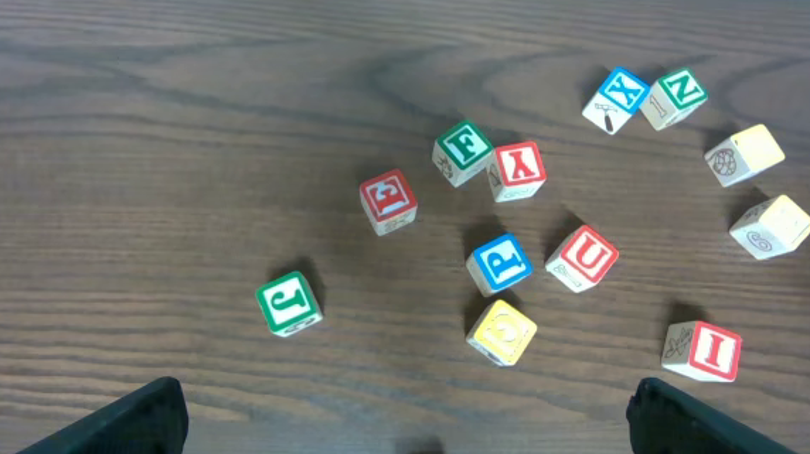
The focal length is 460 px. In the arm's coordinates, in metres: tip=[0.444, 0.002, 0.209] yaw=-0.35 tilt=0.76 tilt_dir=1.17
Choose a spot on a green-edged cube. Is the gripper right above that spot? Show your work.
Green-edged cube: pixel (292, 311)
Spot straight below the gripper: (383, 392)
Offset right in the image ≈ -0.058 m
Offset up in the image ≈ 0.047 m
Image right, in the arm's axes = (cos(yaw), sin(yaw)) = (cos(-0.35), sin(-0.35)) = (0.939, -0.343)
Image up, in the arm's axes = (-sin(yaw), cos(yaw)) = (0.343, 0.939)
Move = offset right × image right + offset up × image up = -0.058 × (0.939, -0.343) + 0.047 × (0.343, 0.939) = (-0.038, 0.064) m
New position = tip + move = (0.444, 0.002) + (-0.038, 0.064) = (0.406, 0.066) m
Length of the move = √((-0.038)² + 0.064²) = 0.074 m
Lined up (within 0.02 m)? 0.074 ≥ 0.02, so no
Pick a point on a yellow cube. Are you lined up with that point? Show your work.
Yellow cube: pixel (500, 335)
Spot straight below the gripper: (383, 392)
Offset right in the image ≈ 0.071 m
Offset up in the image ≈ 0.034 m
Image right, in the arm's axes = (cos(yaw), sin(yaw)) = (cos(-0.35), sin(-0.35)) = (0.939, -0.343)
Image up, in the arm's axes = (-sin(yaw), cos(yaw)) = (0.343, 0.939)
Move = offset right × image right + offset up × image up = 0.071 × (0.939, -0.343) + 0.034 × (0.343, 0.939) = (0.078, 0.008) m
New position = tip + move = (0.444, 0.002) + (0.078, 0.008) = (0.522, 0.010) m
Length of the move = √(0.078² + 0.008²) = 0.078 m
Lined up (within 0.02 m)? 0.078 ≥ 0.02, so no
